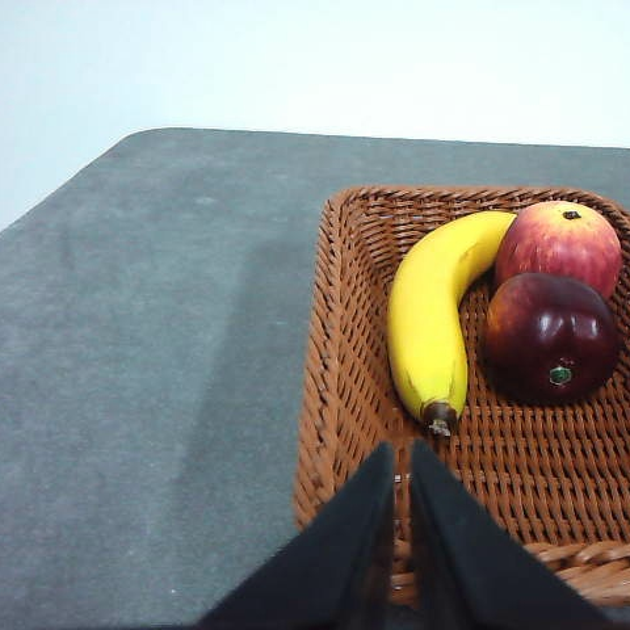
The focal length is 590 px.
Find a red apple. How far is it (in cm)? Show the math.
Pixel: (557, 236)
Opposite edges: (503, 241), (620, 252)
Size in pixels = √((620 - 503)² + (252 - 241)²) = 118 px
True size ≈ 6.3 cm
Depth = focal length · true size / size in pixels = 590 · 6.3 / 118 = 31.5 cm
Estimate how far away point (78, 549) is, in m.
0.23
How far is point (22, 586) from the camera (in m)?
0.21
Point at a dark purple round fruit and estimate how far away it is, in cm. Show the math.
Pixel: (551, 344)
Opposite edges: (484, 337), (618, 337)
Size in pixels = 618 - 484 = 134 px
True size ≈ 6.1 cm
Depth = focal length · true size / size in pixels = 590 · 6.1 / 134 = 26.9 cm
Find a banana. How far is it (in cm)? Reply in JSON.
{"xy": [428, 366], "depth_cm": 26.2}
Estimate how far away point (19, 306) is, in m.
0.36
